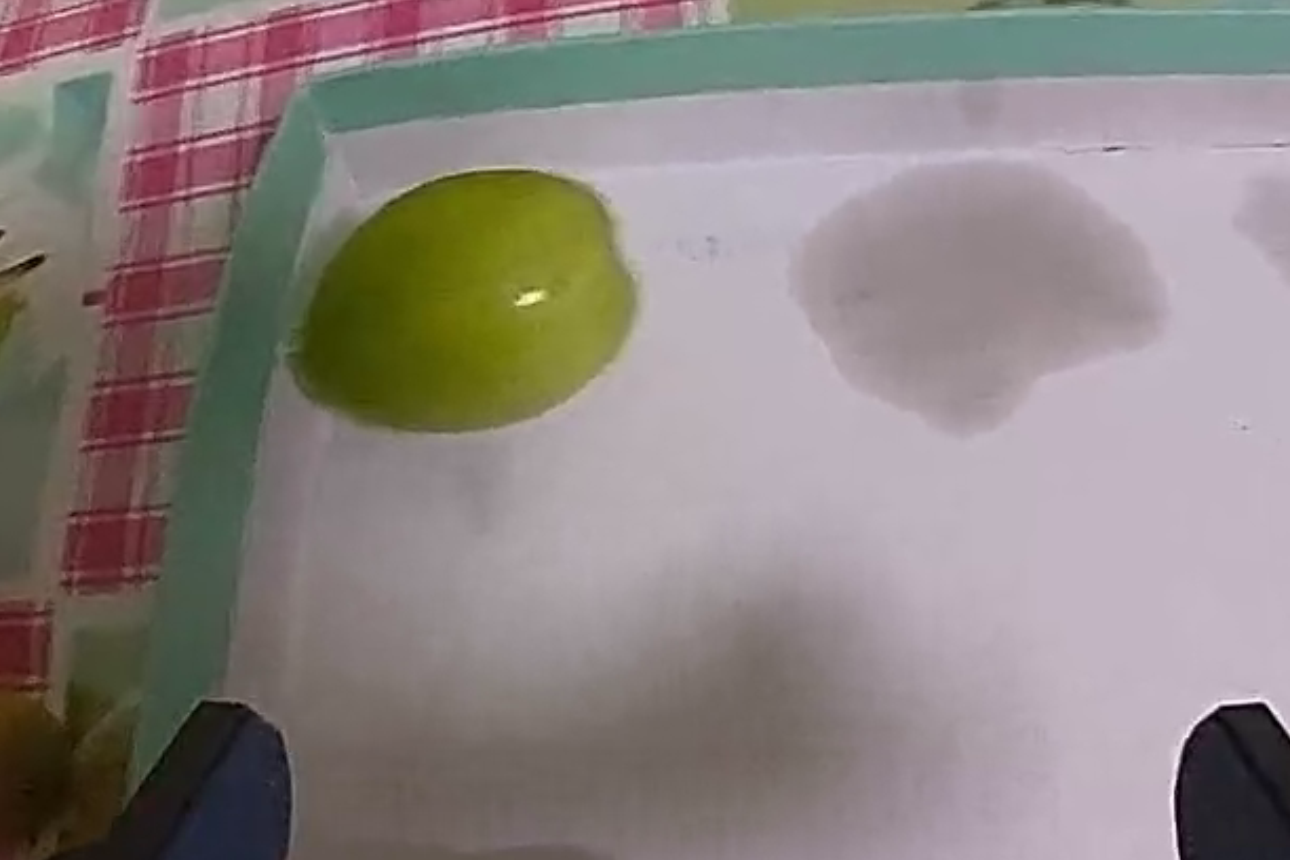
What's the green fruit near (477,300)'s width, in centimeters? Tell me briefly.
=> The width across the green fruit near (477,300) works out to 3.6 cm.
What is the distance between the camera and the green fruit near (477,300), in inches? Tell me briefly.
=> In this image, the depth of the green fruit near (477,300) is roughly 6.9 in.
